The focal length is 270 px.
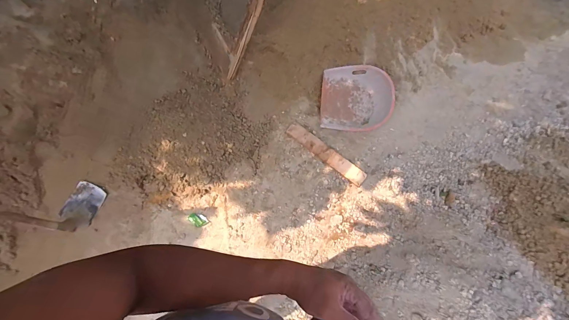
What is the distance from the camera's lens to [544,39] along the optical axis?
1773 millimetres

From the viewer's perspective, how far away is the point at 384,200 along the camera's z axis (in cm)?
143.6

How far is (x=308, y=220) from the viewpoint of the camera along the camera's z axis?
4.726ft

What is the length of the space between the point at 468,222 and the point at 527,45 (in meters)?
1.37

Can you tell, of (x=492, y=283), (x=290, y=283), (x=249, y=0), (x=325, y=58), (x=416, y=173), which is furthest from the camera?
(x=325, y=58)

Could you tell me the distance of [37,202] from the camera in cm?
143.0

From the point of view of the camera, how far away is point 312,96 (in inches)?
65.85

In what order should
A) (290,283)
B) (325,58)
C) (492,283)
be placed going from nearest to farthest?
(290,283), (492,283), (325,58)

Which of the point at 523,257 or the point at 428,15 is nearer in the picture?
the point at 523,257

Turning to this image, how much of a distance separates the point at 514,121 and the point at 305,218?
130.4cm

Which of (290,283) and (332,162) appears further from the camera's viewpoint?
(332,162)

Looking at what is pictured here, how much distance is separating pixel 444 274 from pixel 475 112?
1.01m

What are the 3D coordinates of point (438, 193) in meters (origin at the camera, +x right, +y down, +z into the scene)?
(0.797, 0.173, 1.405)

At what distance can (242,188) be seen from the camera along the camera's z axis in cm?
150.2

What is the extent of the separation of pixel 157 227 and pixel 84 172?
513mm

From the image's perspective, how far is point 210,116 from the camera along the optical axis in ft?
5.01

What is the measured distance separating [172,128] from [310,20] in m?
1.00

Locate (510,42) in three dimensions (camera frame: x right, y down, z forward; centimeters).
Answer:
(148.9, -77.7, 178.5)

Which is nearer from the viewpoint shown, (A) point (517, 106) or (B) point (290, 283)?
(B) point (290, 283)

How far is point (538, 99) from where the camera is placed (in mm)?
1585

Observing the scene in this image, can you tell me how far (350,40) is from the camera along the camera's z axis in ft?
5.36

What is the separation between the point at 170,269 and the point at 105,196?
1.35 m

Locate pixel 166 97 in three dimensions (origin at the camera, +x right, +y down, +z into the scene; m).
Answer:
(-0.718, -0.381, 1.649)
